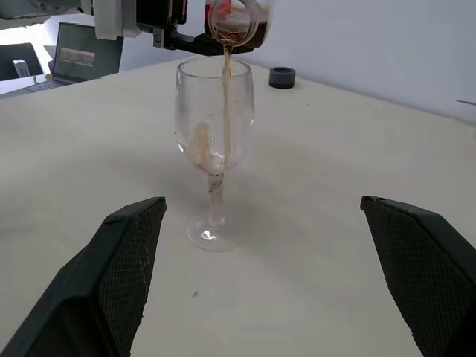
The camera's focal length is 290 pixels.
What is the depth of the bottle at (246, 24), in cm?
23.3
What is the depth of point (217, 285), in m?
0.26
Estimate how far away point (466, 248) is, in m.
0.07
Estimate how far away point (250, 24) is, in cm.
23.1
